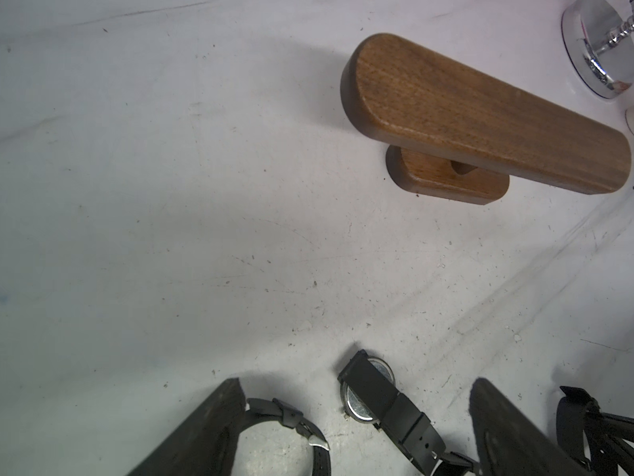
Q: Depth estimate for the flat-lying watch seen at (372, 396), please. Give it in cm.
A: around 16.8 centimetres
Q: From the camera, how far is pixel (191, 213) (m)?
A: around 0.178 metres
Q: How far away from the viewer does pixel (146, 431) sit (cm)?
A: around 15.4 centimetres
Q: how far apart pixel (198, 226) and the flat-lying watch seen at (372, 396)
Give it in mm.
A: around 150 millimetres
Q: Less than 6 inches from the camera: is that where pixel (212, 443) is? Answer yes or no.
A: yes
